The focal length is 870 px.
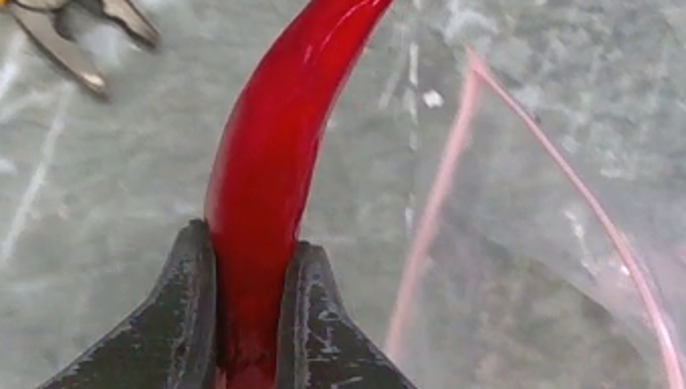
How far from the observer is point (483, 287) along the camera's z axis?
0.34 m

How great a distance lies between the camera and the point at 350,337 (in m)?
0.10

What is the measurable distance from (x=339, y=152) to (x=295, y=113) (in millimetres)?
189

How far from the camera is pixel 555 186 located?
0.35m

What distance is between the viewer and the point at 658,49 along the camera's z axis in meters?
0.39

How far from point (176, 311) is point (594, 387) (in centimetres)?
28.4

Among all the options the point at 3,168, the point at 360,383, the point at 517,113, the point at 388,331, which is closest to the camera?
the point at 360,383

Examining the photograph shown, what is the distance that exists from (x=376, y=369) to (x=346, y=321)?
1.5 cm

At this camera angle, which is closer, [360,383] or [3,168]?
[360,383]

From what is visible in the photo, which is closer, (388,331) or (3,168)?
(3,168)

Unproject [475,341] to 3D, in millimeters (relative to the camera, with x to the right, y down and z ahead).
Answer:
(49, 55, 332)

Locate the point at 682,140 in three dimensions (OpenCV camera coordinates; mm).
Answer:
(149, -24, 388)

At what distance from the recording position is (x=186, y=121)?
28.7cm

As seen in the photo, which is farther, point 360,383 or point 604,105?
point 604,105

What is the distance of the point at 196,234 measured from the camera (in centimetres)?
13.4

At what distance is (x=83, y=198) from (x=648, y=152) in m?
0.24

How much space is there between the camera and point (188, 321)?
4.02 inches

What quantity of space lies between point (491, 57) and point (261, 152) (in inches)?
9.33

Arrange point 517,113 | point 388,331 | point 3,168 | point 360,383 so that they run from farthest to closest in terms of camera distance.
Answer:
point 517,113, point 388,331, point 3,168, point 360,383

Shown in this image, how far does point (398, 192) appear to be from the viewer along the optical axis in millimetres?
322

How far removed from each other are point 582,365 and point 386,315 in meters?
0.09

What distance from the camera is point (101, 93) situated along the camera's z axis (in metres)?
0.27

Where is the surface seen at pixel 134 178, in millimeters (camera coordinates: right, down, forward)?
(-67, -5, 278)
